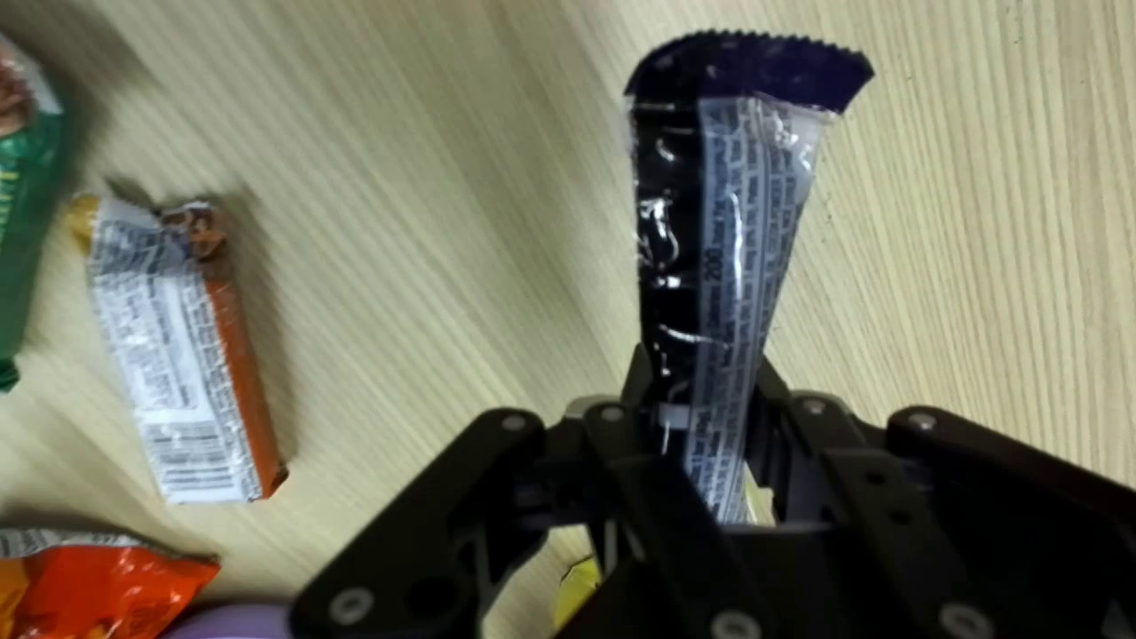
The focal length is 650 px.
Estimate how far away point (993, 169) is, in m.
0.26
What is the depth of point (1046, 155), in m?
0.26
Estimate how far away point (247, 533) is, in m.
0.30
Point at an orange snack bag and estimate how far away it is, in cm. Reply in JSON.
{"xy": [163, 289], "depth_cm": 21.0}
